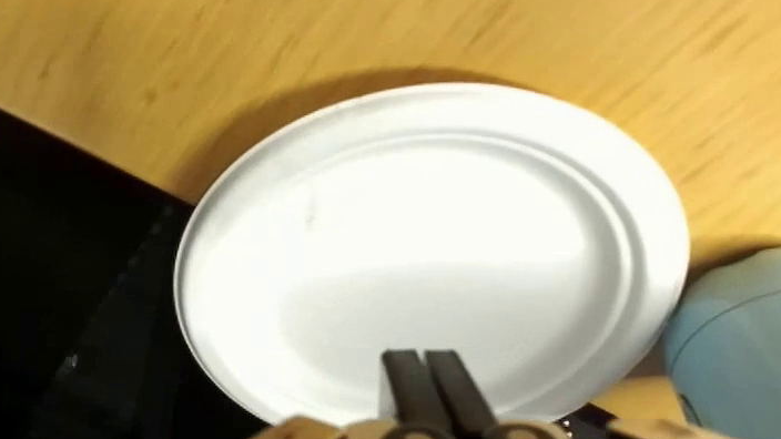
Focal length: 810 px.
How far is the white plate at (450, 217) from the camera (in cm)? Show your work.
Physical size ≈ 16.3 cm
Opposite edges: (178, 256), (688, 248)
Size in pixels = √((688 − 178)² + (256 − 248)²) = 510 px
Depth = focal length × physical size / size in pixels = 810 × 16.3 / 510 = 25.9 cm
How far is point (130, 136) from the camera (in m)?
0.25
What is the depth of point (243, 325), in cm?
29.5
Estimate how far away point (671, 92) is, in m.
0.23
